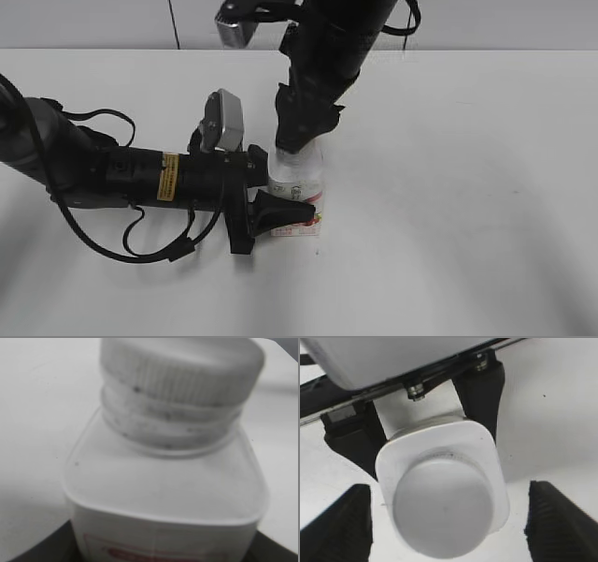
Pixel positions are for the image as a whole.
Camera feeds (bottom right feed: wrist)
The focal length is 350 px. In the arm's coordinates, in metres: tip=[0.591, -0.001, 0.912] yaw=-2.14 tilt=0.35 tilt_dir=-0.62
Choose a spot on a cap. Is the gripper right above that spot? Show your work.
Cap: pixel (443, 513)
Where the gripper would land: (450, 500)
Error right in the picture ≈ -0.003 m
Error up in the picture ≈ -0.004 m
Picture right, in the arm's axes = (cos(yaw), sin(yaw)) = (cos(-2.14), sin(-2.14)) = (-0.539, -0.842)
Picture up, in the arm's axes = (-sin(yaw), cos(yaw)) = (0.842, -0.539)
Move = error right × picture right + error up × picture up = -0.003 × (-0.539, -0.842) + (-0.004) × (0.842, -0.539) = (-0.002, 0.005) m
New position = tip + move = (0.591, -0.001) + (-0.002, 0.005) = (0.589, 0.004) m
Distance to move = √((-0.002)² + 0.005²) = 0.005 m
Lined up (within 0.02 m)? 0.005 < 0.02, so yes
